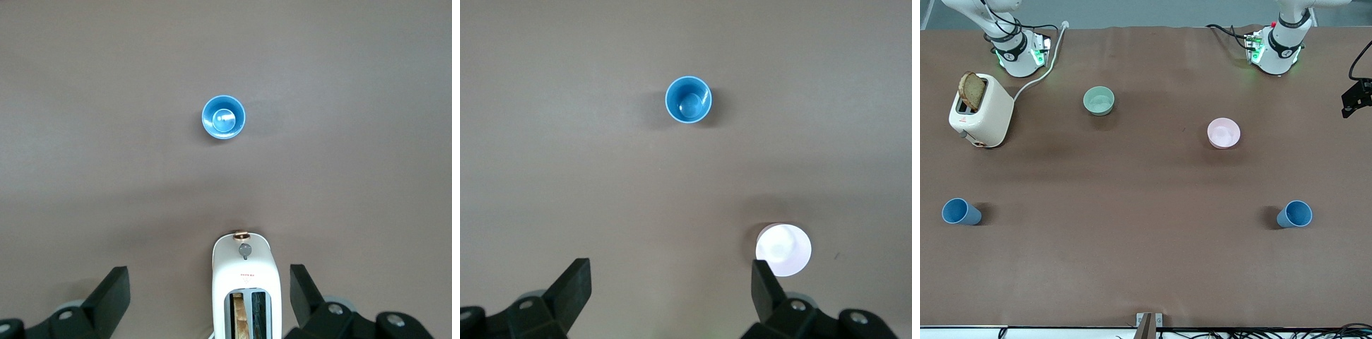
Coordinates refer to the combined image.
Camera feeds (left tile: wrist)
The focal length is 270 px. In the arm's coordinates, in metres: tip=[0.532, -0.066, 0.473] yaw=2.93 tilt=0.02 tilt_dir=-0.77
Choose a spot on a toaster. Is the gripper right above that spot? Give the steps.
Toaster: at (243, 283)
Going straight down, the gripper lands at: (225, 175)
Error right in the picture: about 0.035 m
Error up in the picture: about -0.183 m
Picture right, in the arm's axes = (cos(yaw), sin(yaw)) = (cos(2.93), sin(2.93)) = (-0.978, 0.210)
Picture up, in the arm's axes = (-sin(yaw), cos(yaw)) = (-0.210, -0.978)
Move = error right * picture right + error up * picture up = 0.035 * (-0.978, 0.210) + (-0.183) * (-0.210, -0.978) = (0.004, 0.186) m
Goal = tip + move = (0.532, -0.066) + (0.004, 0.186) = (0.536, 0.120) m
Distance to move = sqrt(0.004^2 + 0.186^2) = 0.186 m
Lined up (within 0.02 m)? 0.186 >= 0.02, so no
